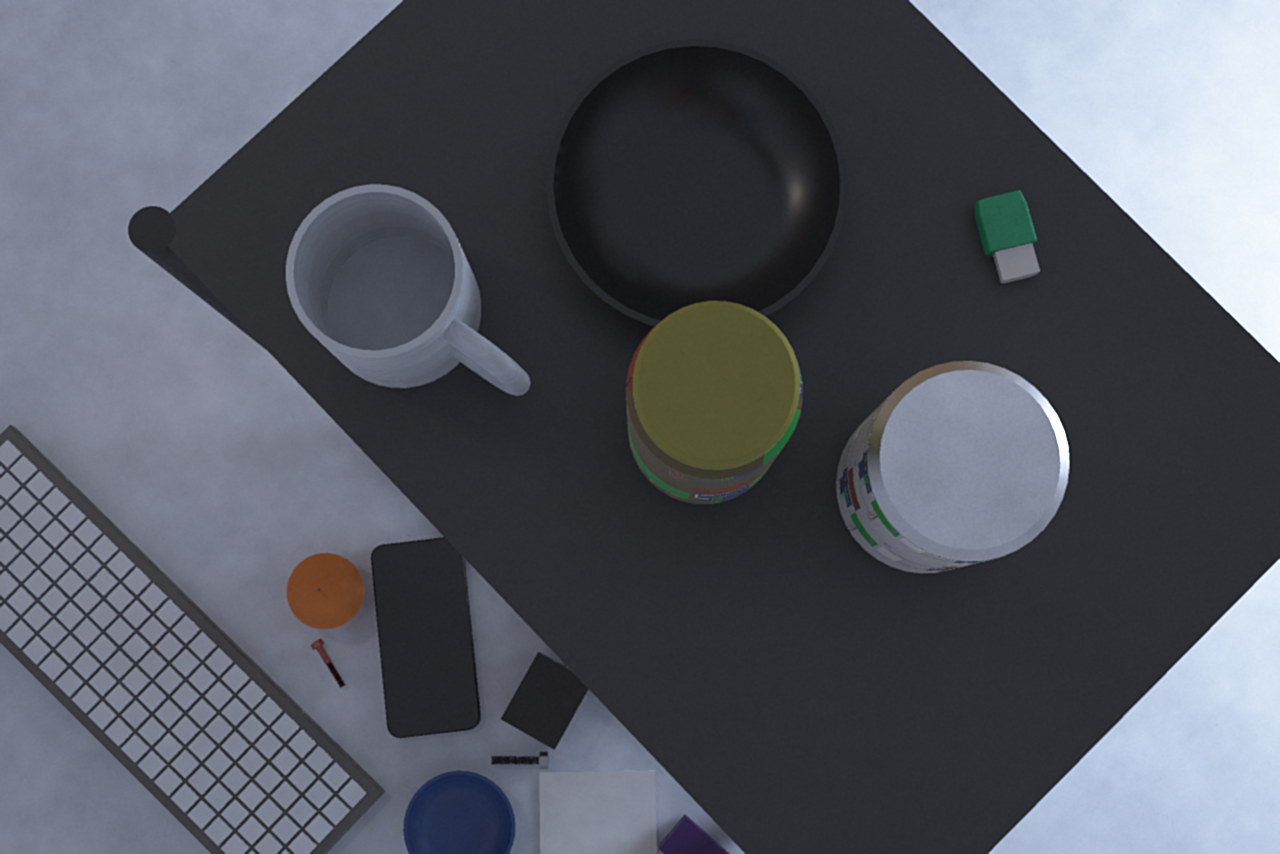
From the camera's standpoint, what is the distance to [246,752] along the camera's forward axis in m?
1.386

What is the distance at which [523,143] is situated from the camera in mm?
755

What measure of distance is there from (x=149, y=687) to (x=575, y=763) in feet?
1.148

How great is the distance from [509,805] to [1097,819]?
0.476 m

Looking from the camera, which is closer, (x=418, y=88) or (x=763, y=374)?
(x=763, y=374)

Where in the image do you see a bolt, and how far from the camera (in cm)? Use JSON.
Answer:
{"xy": [328, 661], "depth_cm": 140.1}

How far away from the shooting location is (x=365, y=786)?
1.382 metres

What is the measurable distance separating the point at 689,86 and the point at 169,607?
82.2 centimetres

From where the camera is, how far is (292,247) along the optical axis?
0.670 metres

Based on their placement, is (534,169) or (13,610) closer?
(534,169)

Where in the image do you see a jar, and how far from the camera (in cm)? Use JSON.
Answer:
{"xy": [711, 401], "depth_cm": 60.2}

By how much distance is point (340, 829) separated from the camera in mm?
1378

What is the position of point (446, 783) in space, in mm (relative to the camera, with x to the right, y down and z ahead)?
(-156, 287, 1385)

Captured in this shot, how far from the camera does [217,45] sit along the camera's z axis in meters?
1.475

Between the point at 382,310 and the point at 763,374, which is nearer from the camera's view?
the point at 763,374

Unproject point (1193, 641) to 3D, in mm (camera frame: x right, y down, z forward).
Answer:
(234, 91, 727)

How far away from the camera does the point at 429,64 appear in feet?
2.492

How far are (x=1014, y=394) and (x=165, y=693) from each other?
95.1cm

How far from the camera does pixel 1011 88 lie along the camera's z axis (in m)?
1.470
